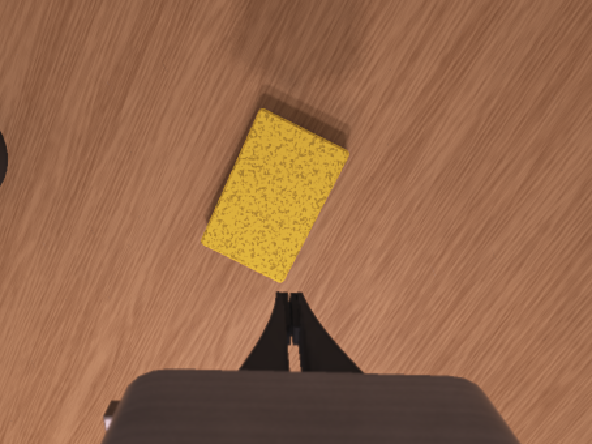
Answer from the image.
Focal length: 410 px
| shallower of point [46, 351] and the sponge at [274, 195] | The sponge at [274, 195] |
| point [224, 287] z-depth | 362 mm |
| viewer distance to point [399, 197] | 346 mm |
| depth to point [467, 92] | 333 mm |
